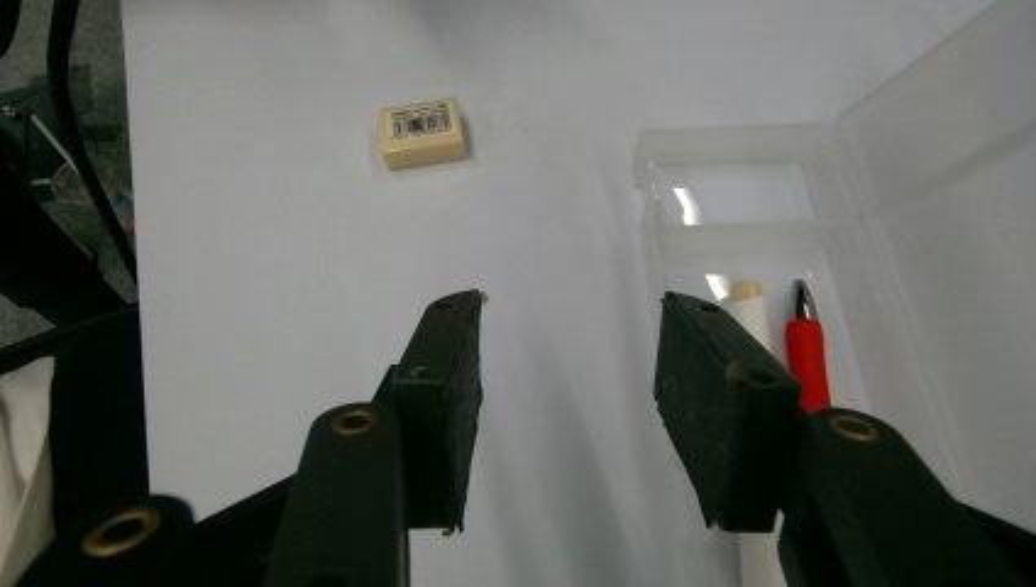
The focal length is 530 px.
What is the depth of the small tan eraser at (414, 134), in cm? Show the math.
Actual size ≈ 3.1 cm
Edges: (379, 140), (459, 127)
Size in the image = sqrt((459 - 379)^2 + (140 - 127)^2) = 81 px
Depth = focal length * actual size / size in the image = 530 * 3.1 / 81 = 20.3 cm
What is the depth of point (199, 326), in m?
0.191
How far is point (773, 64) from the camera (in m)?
0.233
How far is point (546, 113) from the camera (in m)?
0.225
